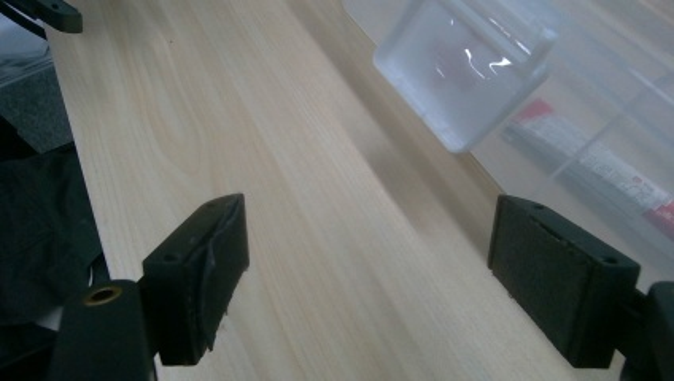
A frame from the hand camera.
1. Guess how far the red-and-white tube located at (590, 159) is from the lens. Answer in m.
Its depth is about 0.184 m.
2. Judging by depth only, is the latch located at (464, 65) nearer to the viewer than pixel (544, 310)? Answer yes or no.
no
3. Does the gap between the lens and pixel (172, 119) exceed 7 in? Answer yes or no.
yes
